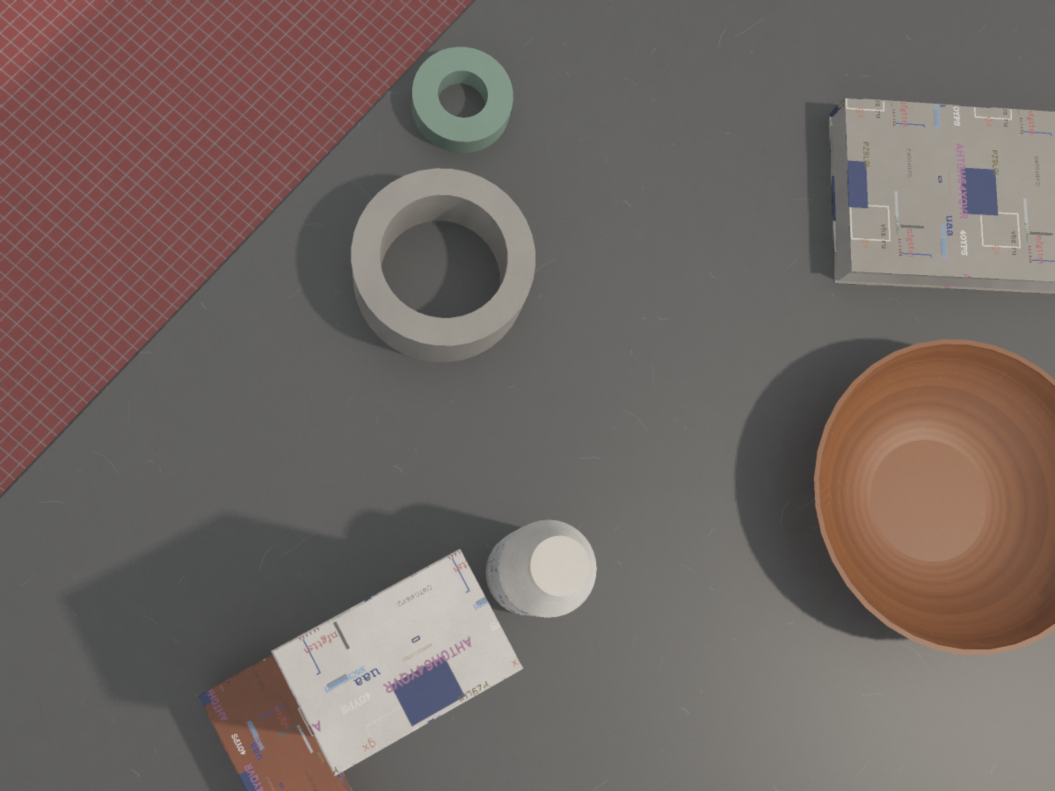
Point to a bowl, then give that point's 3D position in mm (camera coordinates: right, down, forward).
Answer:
[945, 495], at (269, 64, 739)

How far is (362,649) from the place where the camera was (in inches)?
20.35

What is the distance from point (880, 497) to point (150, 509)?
45.2 cm

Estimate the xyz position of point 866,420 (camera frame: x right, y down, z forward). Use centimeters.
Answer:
(21.5, 1.6, 73.0)

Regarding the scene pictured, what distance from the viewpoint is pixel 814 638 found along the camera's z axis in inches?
28.22

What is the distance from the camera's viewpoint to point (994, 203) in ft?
2.47

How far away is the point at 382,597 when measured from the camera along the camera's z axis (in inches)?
20.55

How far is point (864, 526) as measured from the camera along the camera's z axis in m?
0.73

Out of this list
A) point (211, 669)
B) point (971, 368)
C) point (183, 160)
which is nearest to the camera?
point (211, 669)

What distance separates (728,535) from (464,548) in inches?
6.54

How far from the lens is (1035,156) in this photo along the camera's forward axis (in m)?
0.76

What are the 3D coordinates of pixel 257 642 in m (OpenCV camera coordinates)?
(-0.159, 0.146, 0.675)

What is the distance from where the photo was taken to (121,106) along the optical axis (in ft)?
5.26

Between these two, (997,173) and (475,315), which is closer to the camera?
(475,315)

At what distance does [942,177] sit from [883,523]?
23.0 cm

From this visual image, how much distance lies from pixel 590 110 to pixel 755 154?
115 mm

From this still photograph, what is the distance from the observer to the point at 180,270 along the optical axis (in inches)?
62.00

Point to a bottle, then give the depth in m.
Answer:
(542, 569), 0.572 m

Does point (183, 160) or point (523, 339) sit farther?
point (183, 160)
